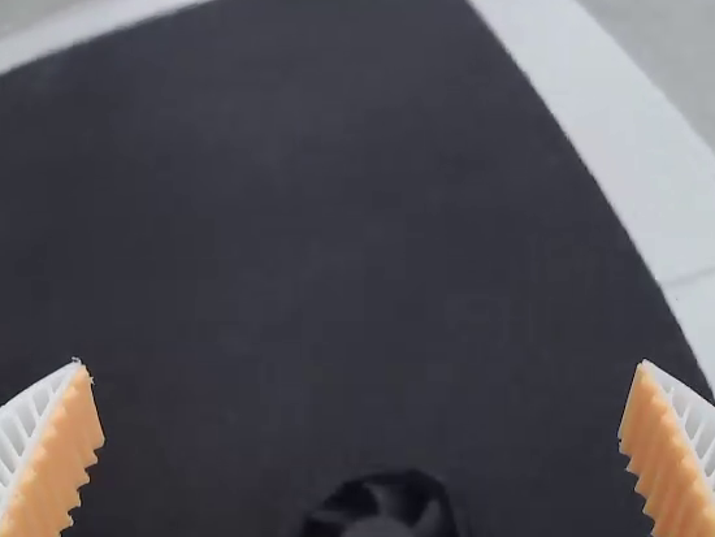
Operator: Compare the depth of the spot at pixel (280, 167) and the spot at pixel (333, 434); which is closer to the camera?
Options: the spot at pixel (333, 434) | the spot at pixel (280, 167)
Robot: the spot at pixel (333, 434)
Operator: Work out whether the spot at pixel (141, 0) or the spot at pixel (401, 104) is the more distant one.
Options: the spot at pixel (141, 0) | the spot at pixel (401, 104)
Robot: the spot at pixel (141, 0)
Operator: At what distance from the camera does the spot at pixel (614, 226) appear?
Options: 31.1 centimetres | 51.8 centimetres
Robot: 51.8 centimetres
Operator: Give me the range from the camera to the spot at pixel (303, 268).
Options: 54.5 centimetres | 19.4 centimetres | 32.5 centimetres | 11.6 centimetres
Robot: 54.5 centimetres
Operator: What's the depth of the spot at pixel (122, 264) in this frame?
Options: 23.8 centimetres | 91.4 centimetres | 37.2 centimetres | 58.4 centimetres
Robot: 58.4 centimetres
Operator: Distance between the spot at pixel (614, 226) and the spot at pixel (280, 167) please
Options: 18.1 centimetres | 11.1 centimetres | 29.5 centimetres | 48.2 centimetres
Robot: 29.5 centimetres
